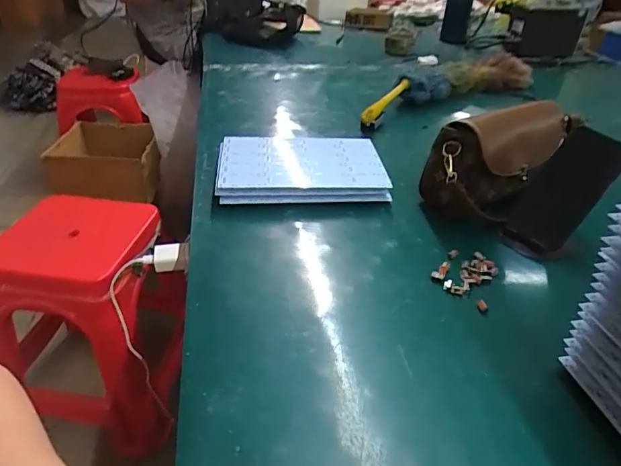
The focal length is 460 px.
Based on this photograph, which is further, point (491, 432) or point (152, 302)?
point (152, 302)

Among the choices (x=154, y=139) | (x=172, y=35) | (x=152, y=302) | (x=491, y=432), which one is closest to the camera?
(x=491, y=432)

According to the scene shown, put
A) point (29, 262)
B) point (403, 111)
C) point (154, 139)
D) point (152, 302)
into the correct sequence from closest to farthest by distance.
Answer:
1. point (29, 262)
2. point (403, 111)
3. point (152, 302)
4. point (154, 139)

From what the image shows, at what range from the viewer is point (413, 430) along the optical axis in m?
0.373

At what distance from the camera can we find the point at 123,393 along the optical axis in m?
0.919

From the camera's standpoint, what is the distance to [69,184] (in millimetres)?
1415

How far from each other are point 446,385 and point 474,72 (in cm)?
84.8

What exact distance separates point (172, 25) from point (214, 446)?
1.850 metres

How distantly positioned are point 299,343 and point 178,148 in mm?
1195

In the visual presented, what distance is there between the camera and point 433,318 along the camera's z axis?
1.584ft

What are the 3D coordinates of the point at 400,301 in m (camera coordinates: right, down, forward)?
(0.096, 0.074, 0.495)

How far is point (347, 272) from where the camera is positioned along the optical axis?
20.75 inches

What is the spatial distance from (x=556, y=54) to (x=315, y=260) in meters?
1.138

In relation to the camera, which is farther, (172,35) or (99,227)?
(172,35)

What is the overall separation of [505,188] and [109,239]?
0.776m

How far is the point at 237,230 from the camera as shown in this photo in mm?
582

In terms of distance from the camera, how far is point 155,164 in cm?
152.6

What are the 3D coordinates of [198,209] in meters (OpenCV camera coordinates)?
(-0.152, -0.031, 0.628)

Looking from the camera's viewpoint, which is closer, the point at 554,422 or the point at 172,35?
the point at 554,422

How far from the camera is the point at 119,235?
0.986 metres

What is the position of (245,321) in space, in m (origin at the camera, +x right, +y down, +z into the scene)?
(-0.064, 0.088, 0.456)

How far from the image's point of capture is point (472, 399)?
0.400 meters

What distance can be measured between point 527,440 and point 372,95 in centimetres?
83.3
